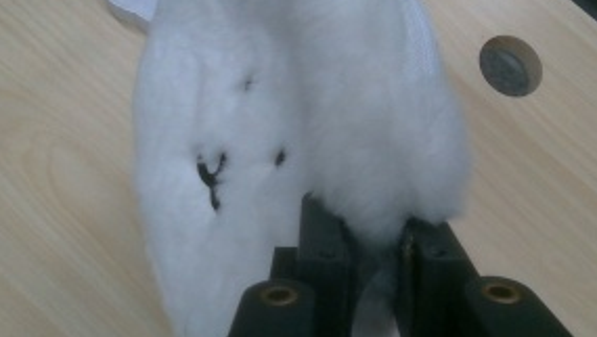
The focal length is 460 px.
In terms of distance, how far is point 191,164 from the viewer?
14.0 cm

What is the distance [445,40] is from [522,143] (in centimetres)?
9.0

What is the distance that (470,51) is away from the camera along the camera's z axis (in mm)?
323

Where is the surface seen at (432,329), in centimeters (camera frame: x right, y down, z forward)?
(2.2, 2.7, 7.3)

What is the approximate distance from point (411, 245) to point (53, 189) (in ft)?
0.83

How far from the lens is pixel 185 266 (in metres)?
0.13

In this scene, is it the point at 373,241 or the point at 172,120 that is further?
the point at 172,120

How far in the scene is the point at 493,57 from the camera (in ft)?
1.06

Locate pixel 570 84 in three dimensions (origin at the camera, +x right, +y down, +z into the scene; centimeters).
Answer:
(19.8, -6.1, 32.2)

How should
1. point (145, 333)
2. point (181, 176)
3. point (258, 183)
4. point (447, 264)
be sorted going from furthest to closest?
point (145, 333)
point (181, 176)
point (258, 183)
point (447, 264)

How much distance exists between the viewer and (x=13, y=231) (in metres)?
0.27

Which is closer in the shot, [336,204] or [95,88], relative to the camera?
[336,204]

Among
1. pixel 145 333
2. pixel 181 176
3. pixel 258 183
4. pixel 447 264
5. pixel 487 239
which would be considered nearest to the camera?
pixel 447 264

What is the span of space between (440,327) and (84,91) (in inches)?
10.98

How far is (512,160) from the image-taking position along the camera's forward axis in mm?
302

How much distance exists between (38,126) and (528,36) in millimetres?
338

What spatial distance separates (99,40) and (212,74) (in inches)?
7.82

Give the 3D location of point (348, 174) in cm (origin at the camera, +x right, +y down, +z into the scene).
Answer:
(1.0, 0.1, 8.9)

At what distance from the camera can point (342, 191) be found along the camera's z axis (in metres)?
0.09

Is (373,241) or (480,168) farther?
(480,168)

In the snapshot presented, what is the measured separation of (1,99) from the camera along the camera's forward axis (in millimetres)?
286

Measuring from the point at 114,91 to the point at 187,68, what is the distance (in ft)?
0.55

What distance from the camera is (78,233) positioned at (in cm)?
26.8
